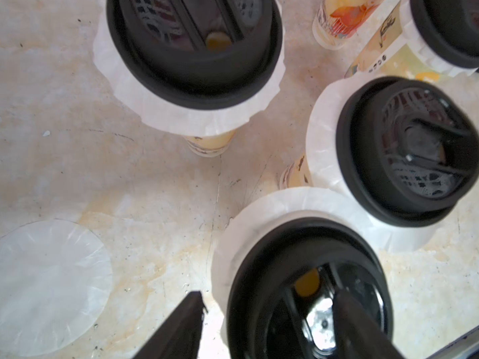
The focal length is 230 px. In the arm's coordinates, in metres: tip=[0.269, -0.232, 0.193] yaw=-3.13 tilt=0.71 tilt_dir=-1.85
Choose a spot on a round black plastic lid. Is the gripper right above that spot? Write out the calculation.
Round black plastic lid: at (195, 31)
Spot straight below the gripper: (266, 301)
Error right in the image ≈ -0.036 m
Error up in the image ≈ 0.113 m
Image right, in the arm's axes = (cos(yaw), sin(yaw)) = (cos(-3.13), sin(-3.13)) = (-1.000, -0.012)
Image up, in the arm's axes = (-sin(yaw), cos(yaw)) = (0.012, -1.000)
Move = error right × image right + error up × image up = -0.036 × (-1.000, -0.012) + 0.113 × (0.012, -1.000) = (0.037, -0.113) m
Target = tip + move = (0.269, -0.232) + (0.037, -0.113) = (0.306, -0.345) m
Distance to move = √(0.037² + (-0.113)²) = 0.119 m
Lined up (within 0.02 m)? 0.119 ≥ 0.02, so no
